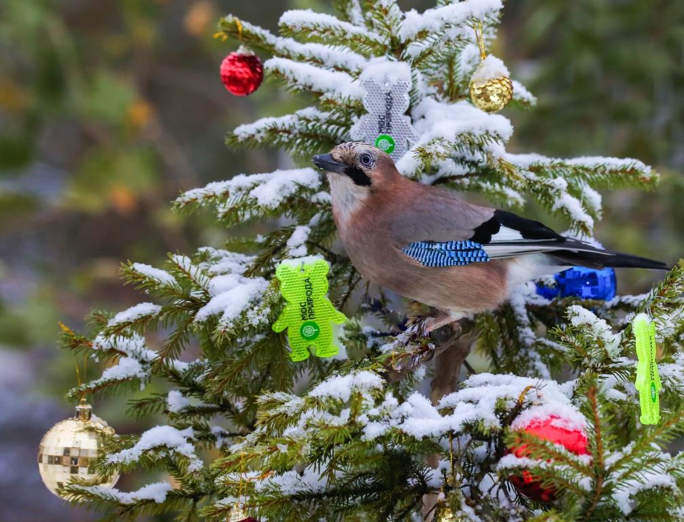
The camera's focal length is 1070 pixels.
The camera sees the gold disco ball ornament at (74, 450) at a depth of 0.934 m.
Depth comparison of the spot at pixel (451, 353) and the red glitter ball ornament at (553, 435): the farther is the spot at pixel (451, 353).
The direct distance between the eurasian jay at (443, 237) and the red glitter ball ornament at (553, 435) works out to 0.281 m.
